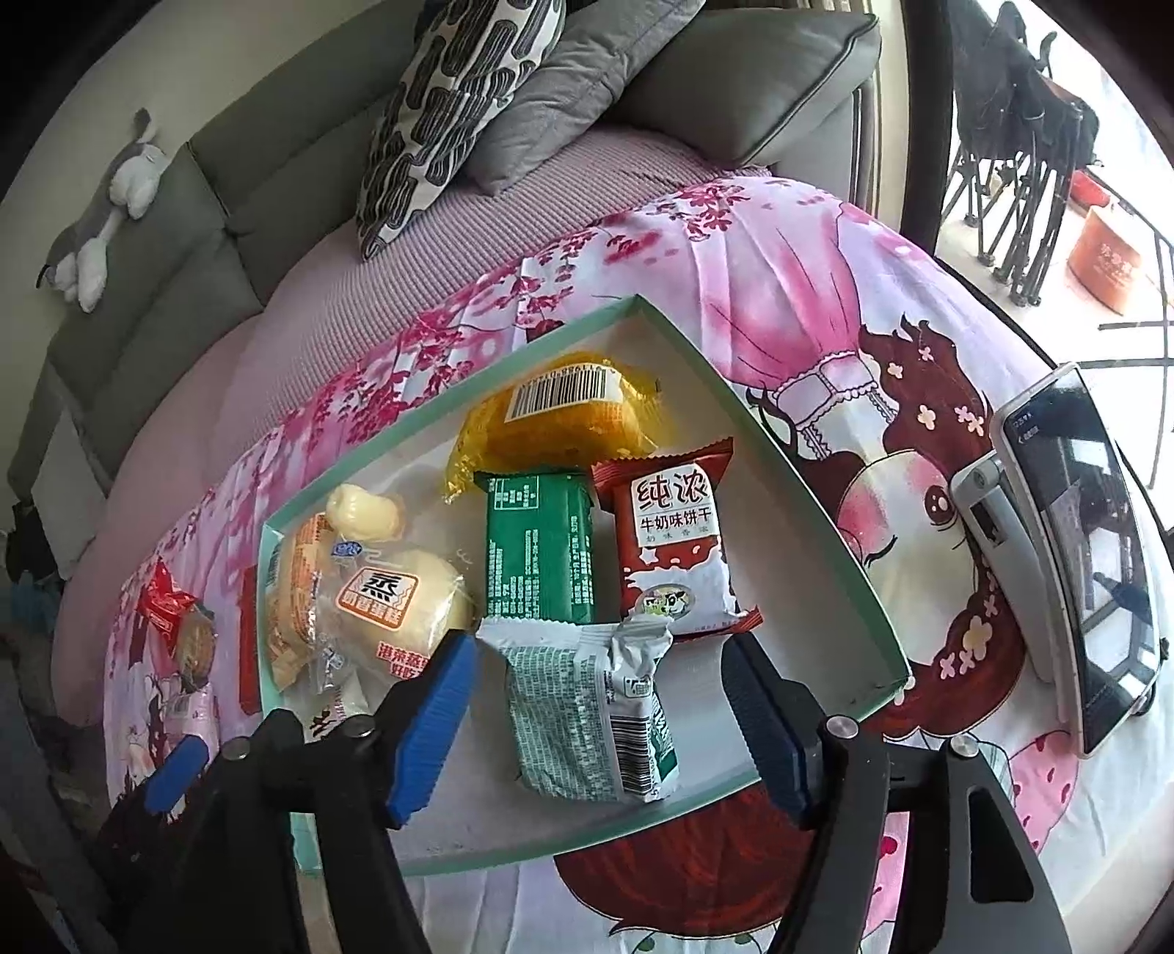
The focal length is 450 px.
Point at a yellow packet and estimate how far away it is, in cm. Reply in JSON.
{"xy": [585, 409], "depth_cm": 17.8}
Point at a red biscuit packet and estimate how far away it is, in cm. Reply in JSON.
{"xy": [674, 568], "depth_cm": 16.2}
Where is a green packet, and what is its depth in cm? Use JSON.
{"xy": [593, 737], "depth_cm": 13.6}
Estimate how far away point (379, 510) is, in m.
0.235
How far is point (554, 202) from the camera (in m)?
0.366
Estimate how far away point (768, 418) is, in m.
0.206
